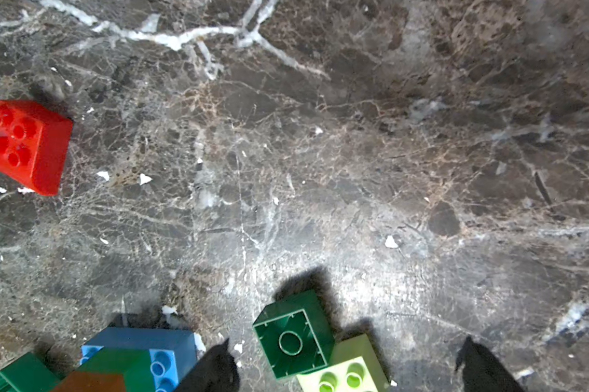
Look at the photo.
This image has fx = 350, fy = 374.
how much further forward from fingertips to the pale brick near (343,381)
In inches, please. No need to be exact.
~2 inches.
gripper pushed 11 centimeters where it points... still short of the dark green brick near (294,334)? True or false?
False.
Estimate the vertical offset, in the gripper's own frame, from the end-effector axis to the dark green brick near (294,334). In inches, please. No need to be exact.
Down by 3 inches.
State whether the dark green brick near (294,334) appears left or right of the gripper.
Left.
